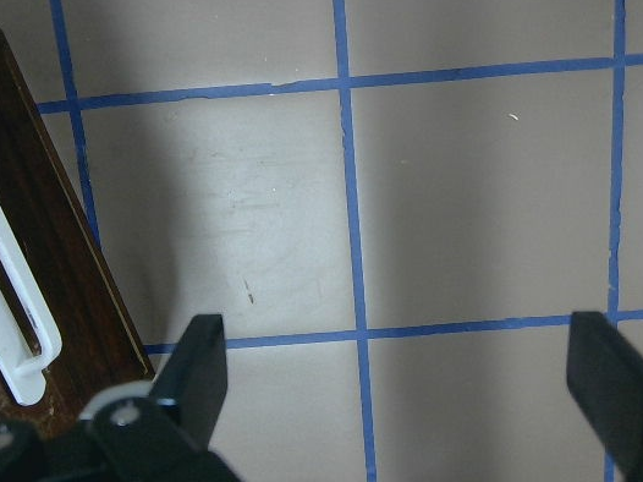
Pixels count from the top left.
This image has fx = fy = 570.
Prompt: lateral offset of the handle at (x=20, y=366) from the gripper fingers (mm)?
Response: 231 millimeters to the left

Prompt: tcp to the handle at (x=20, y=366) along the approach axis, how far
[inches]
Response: 7.2 inches

